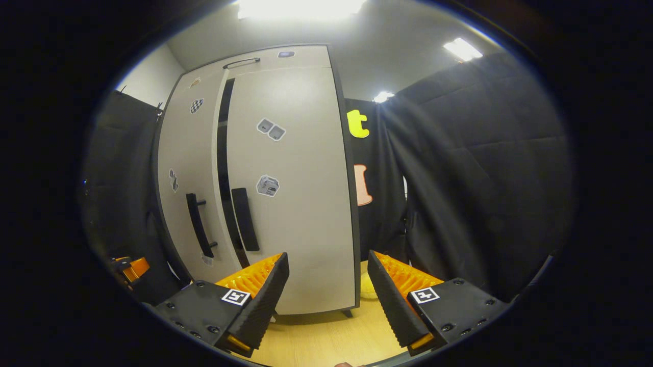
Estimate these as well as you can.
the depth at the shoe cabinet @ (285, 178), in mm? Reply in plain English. The shoe cabinet @ (285, 178) lies at roughly 278mm from the camera.
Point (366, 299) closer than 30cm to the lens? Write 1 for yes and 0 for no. 0
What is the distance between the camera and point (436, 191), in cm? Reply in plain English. From the lens, point (436, 191) is about 82.1cm away.
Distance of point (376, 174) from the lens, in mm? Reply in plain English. The estimated depth of point (376, 174) from the camera is 1161mm.
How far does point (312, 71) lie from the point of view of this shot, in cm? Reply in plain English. From the viewpoint of this photo, point (312, 71) is 28.4cm away.
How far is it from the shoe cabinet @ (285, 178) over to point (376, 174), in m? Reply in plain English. Point (376, 174) lies at a distance from the shoe cabinet @ (285, 178) of about 0.988m.
